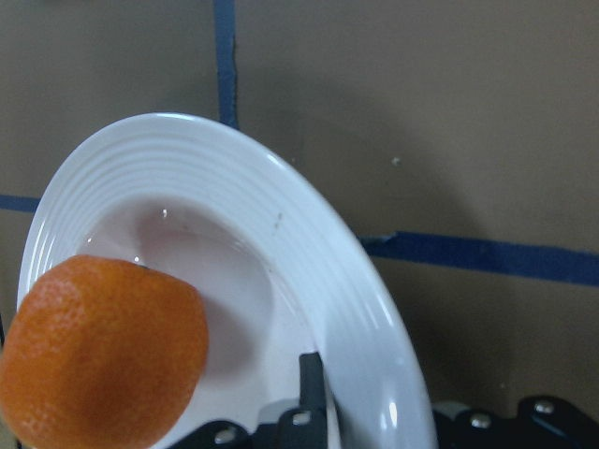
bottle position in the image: No bottle visible.
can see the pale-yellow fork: Nope.
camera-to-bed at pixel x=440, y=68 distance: Not visible.
pixel of the orange: x=104, y=350
point x=28, y=47 camera range: 24.2 centimetres.
